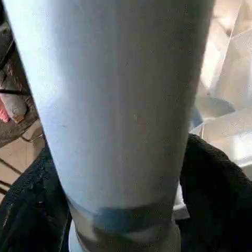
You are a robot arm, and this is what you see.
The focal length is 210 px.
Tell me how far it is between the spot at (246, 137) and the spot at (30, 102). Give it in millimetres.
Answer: 680 millimeters
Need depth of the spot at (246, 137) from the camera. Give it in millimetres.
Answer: 193 millimeters
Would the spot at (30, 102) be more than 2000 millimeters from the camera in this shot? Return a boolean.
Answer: false
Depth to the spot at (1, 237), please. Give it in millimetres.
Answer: 52 millimeters
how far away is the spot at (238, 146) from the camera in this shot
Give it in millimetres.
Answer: 191 millimeters
